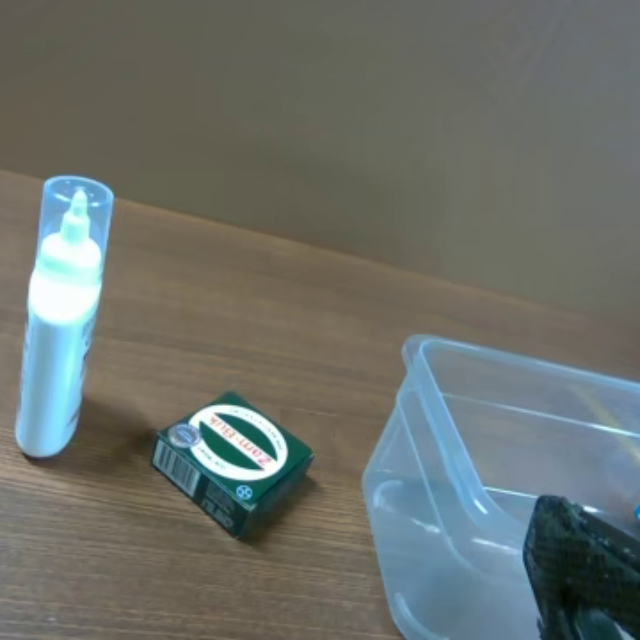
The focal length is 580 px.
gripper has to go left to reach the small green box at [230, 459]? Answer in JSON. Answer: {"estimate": true}
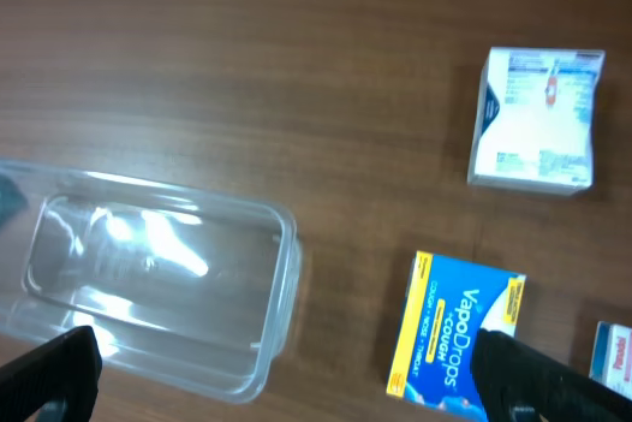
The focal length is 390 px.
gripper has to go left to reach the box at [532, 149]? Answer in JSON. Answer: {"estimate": false}
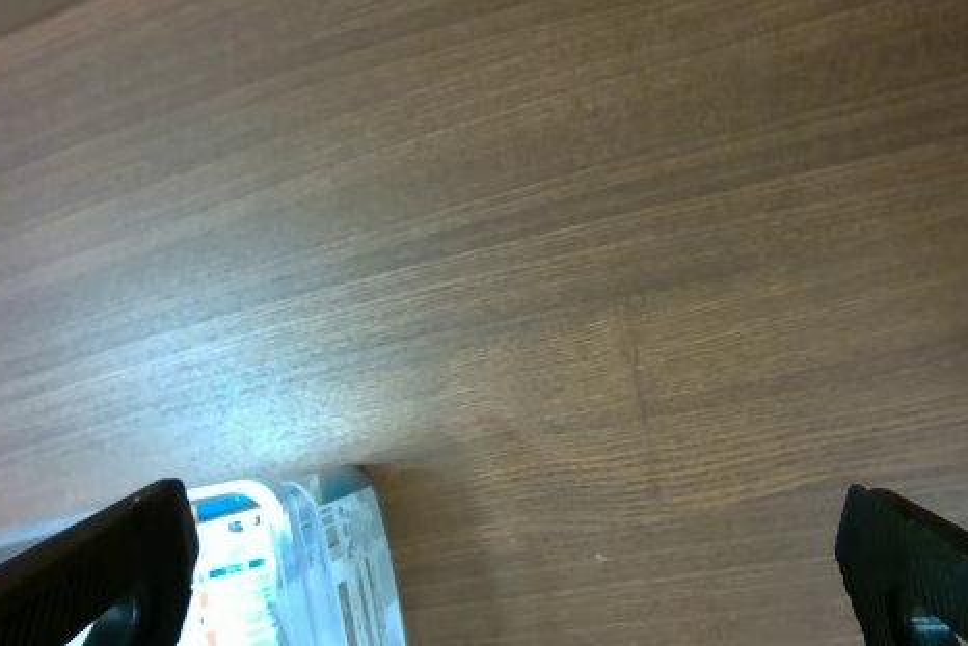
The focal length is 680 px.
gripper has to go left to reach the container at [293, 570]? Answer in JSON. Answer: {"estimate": true}
